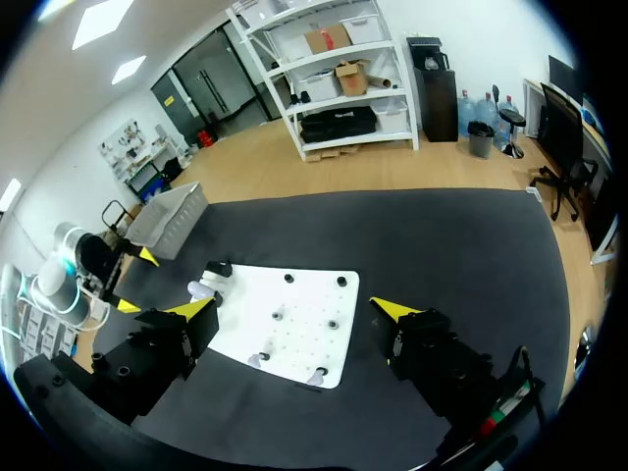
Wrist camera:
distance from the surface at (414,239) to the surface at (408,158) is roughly 160.2 centimetres
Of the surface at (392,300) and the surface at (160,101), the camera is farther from the surface at (160,101).
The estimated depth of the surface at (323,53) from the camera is 109.3 centimetres.
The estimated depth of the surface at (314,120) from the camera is 183.4 centimetres.
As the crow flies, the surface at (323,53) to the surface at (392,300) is 160.9 centimetres.
